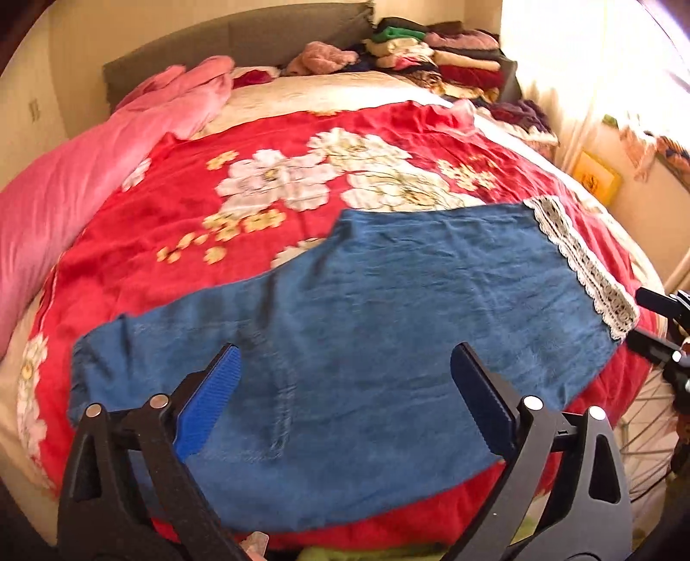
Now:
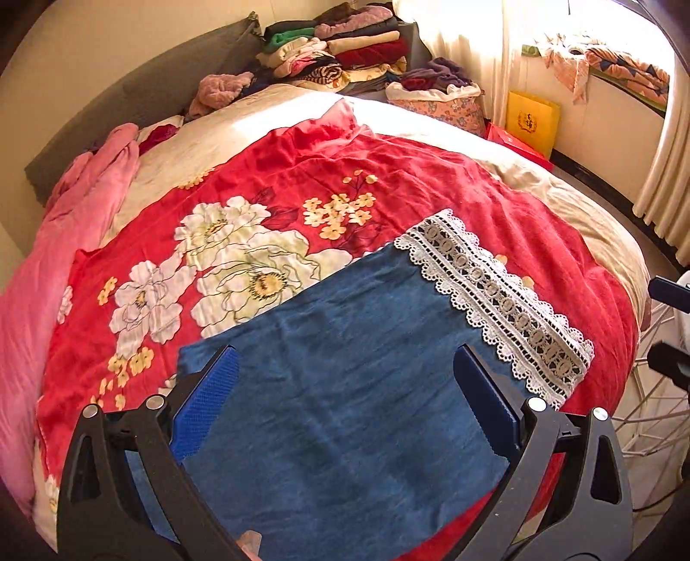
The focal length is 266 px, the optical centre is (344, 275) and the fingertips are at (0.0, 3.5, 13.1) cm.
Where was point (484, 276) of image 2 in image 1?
[577, 243]
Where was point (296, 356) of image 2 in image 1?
[461, 244]
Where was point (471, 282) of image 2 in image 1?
[569, 243]
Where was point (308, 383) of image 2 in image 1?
[474, 262]
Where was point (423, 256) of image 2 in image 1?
[541, 217]
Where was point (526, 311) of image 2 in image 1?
[602, 273]
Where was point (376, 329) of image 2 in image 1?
[516, 246]
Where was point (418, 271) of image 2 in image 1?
[537, 225]
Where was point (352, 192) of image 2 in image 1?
[477, 167]
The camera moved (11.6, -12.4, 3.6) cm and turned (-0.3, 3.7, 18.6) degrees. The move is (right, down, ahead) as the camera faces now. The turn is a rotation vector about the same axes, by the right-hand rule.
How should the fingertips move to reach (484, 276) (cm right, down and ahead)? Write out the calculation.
Match in image 1: (577, 243)
Lens distortion: too large to triangulate
Depth: about 20.4 cm
Right of the camera: about 12.0 cm
Down from the camera: about 0.1 cm
From the fingertips = (right, down, depth) - fingertips = (12.0, 0.1, 20.4) - (0.0, 3.5, 13.1) = (12.0, -3.4, 7.3) cm
Would closing now pinch that exact spot? no
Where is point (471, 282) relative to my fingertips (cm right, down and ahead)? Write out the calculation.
Match in image 1: (569, 243)
Lens distortion: too large to triangulate
Depth: about 20.7 cm
Right of the camera: about 10.7 cm
Down from the camera: about 0.6 cm
From the fingertips = (right, down, depth) - fingertips = (10.7, 0.6, 20.7) - (0.0, 3.5, 13.1) = (10.7, -2.9, 7.6) cm
Would closing now pinch that exact spot? no
